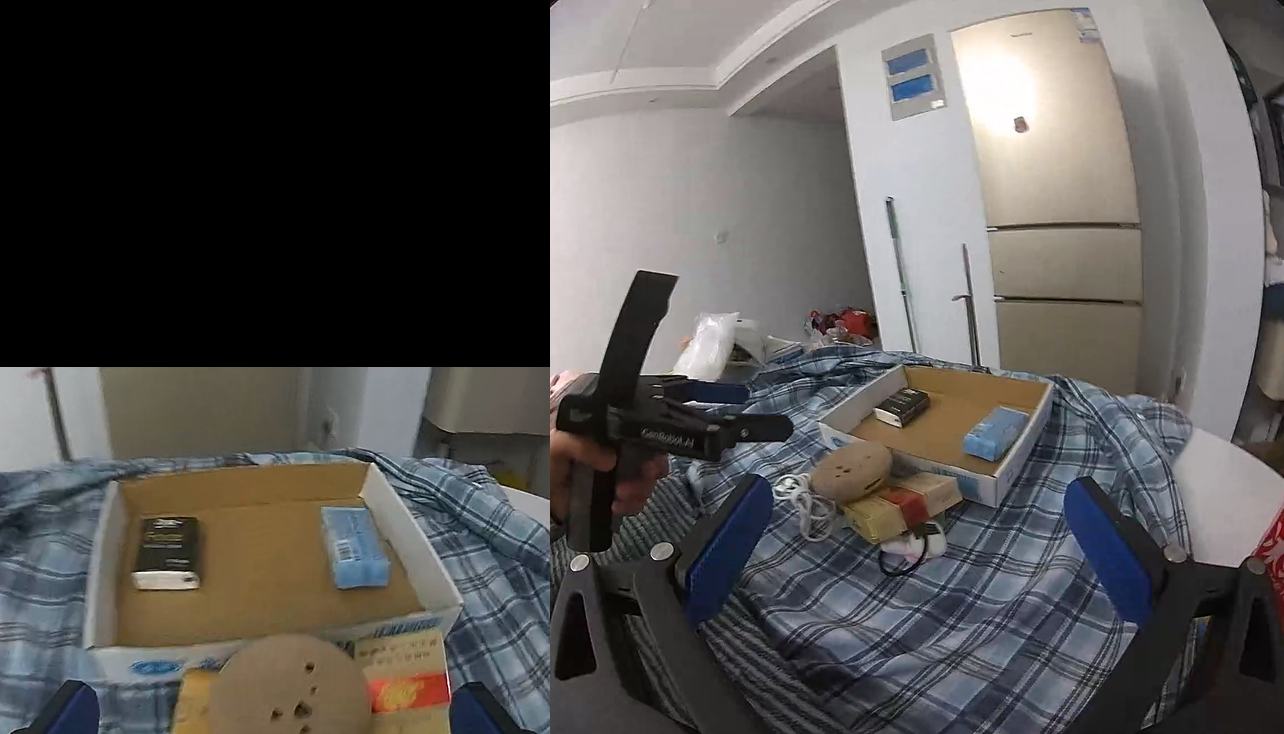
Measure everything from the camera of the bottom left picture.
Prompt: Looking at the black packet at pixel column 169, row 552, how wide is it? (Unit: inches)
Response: 2.0 in.

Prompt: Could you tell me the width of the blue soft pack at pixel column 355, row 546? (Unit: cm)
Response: 4.6 cm.

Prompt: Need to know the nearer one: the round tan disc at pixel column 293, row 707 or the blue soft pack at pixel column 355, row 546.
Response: The round tan disc.

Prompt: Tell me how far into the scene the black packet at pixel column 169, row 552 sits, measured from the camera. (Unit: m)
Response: 0.318 m.

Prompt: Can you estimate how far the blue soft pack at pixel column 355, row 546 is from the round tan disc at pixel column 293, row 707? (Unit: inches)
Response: 6.3 in.

